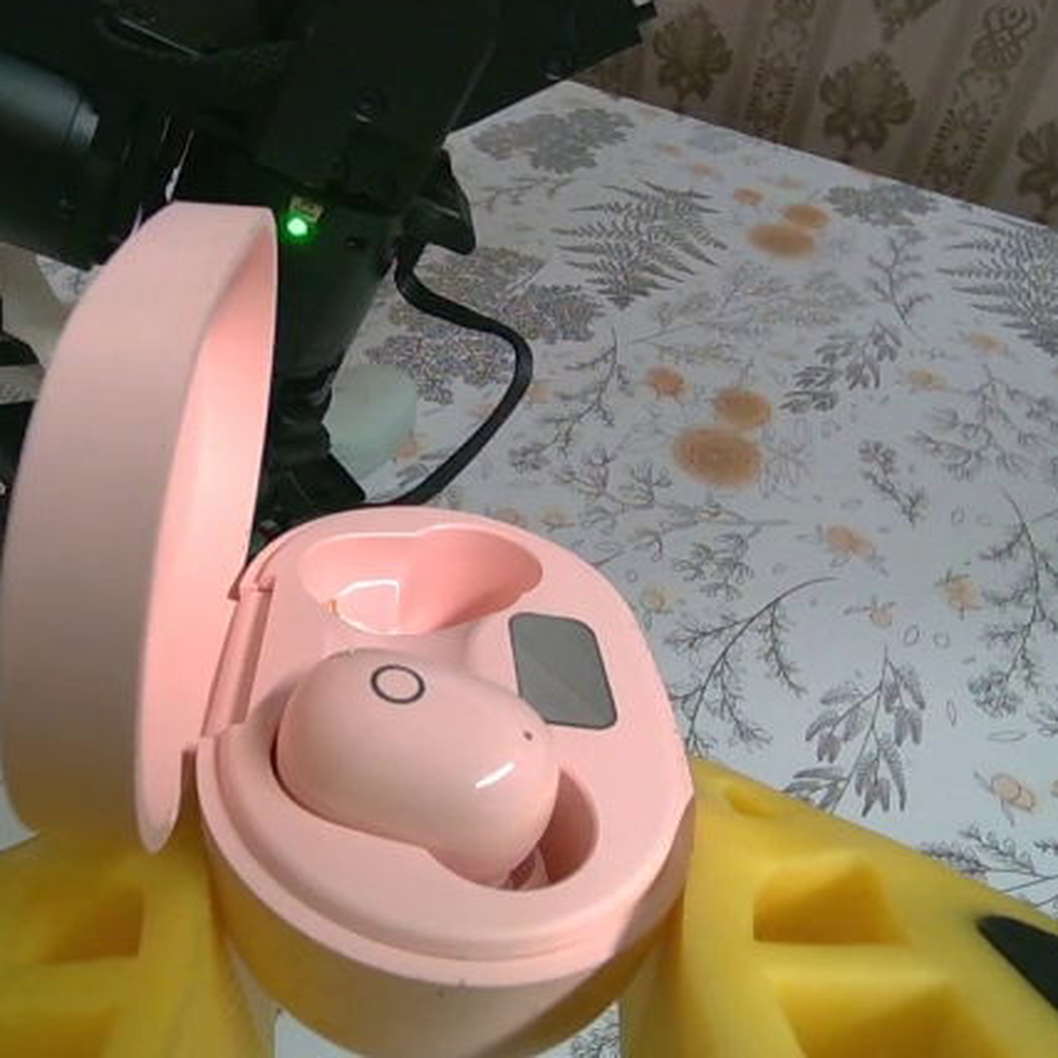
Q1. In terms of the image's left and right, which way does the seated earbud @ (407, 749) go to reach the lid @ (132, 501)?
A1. left

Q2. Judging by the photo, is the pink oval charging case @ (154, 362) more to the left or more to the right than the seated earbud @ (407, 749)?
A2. left

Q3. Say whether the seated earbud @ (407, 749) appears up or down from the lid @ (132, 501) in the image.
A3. down

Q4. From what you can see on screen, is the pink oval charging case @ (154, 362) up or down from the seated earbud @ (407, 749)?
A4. up

